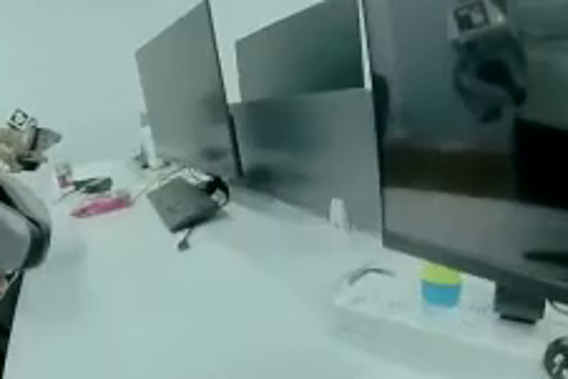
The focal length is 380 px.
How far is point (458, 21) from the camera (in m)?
0.24
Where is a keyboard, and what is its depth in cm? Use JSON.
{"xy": [177, 199], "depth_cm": 99.3}
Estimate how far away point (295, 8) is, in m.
3.53
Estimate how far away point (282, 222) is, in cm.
80.2
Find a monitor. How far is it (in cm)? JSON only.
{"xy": [182, 79], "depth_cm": 87.6}
